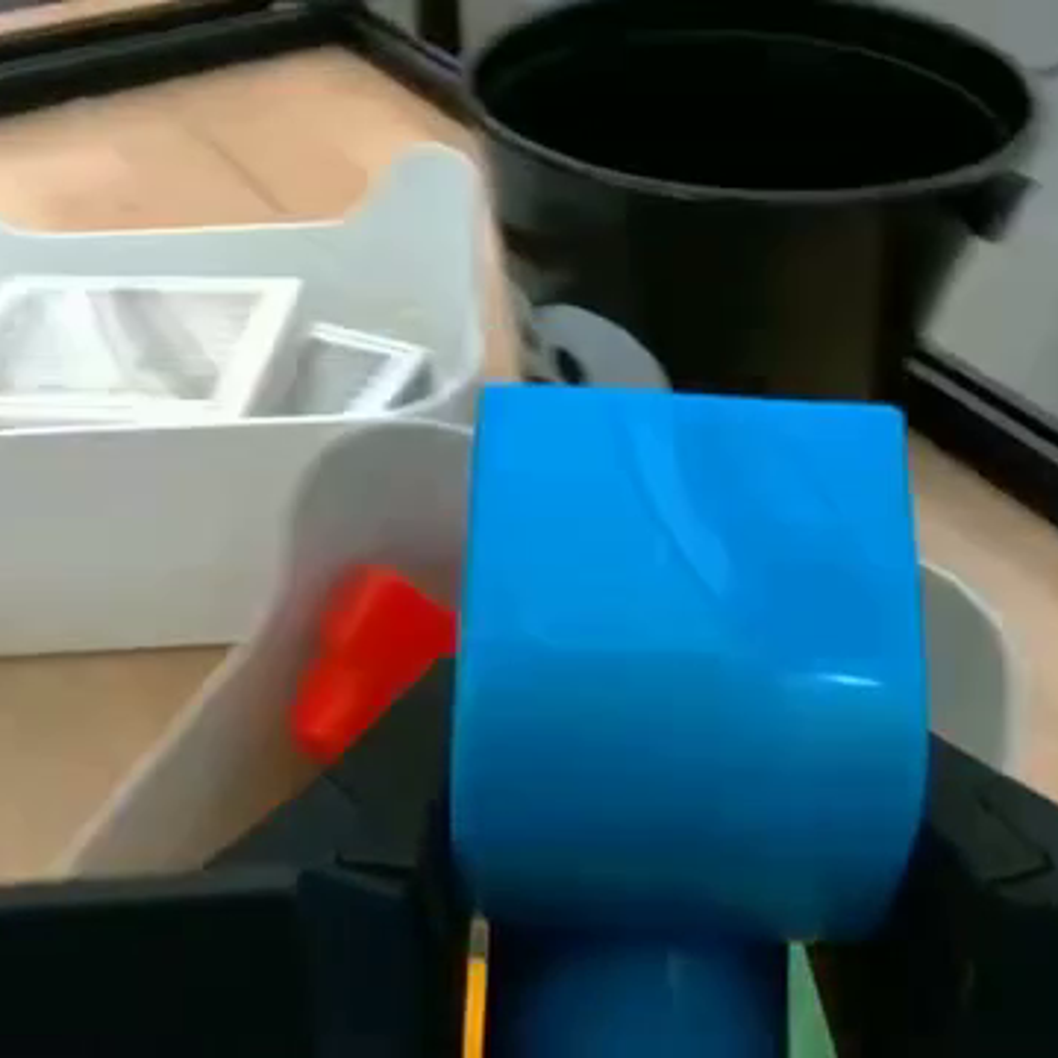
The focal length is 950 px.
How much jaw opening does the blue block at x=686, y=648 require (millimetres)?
Around 33 millimetres across.
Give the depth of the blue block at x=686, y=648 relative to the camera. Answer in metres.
It's about 0.066 metres away.
